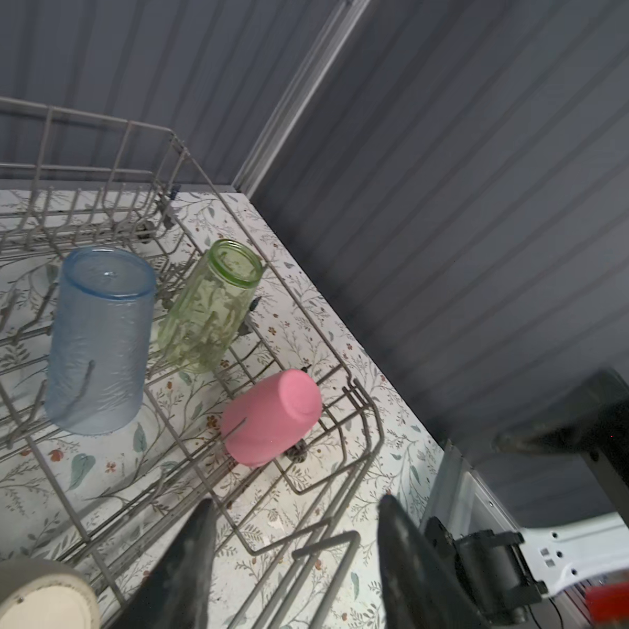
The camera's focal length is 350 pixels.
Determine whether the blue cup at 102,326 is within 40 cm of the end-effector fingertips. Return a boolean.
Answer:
True
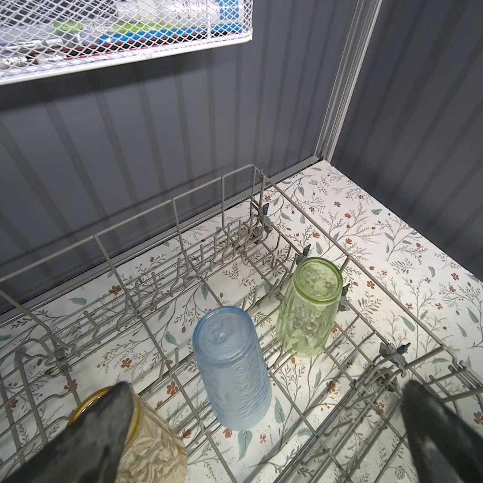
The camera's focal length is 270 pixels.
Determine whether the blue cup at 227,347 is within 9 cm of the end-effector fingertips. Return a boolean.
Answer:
False
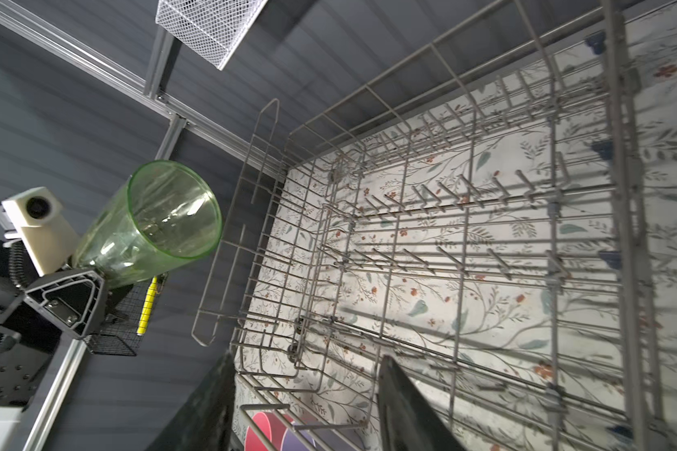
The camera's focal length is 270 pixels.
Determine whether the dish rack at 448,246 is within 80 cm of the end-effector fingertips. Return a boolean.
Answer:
True
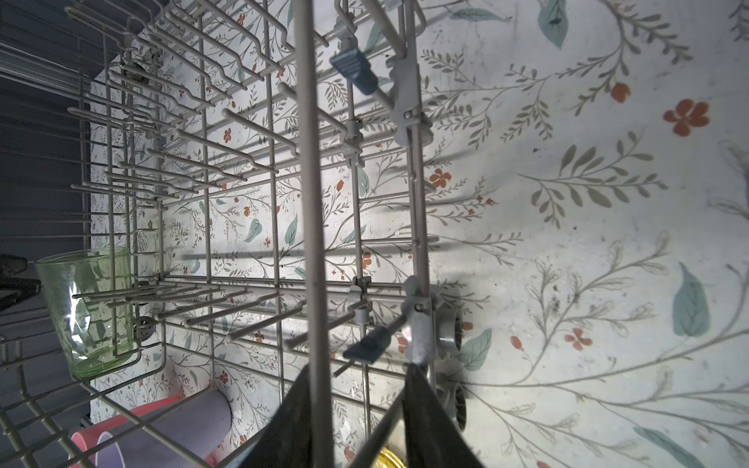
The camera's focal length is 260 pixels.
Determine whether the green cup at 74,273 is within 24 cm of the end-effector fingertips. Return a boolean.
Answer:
False
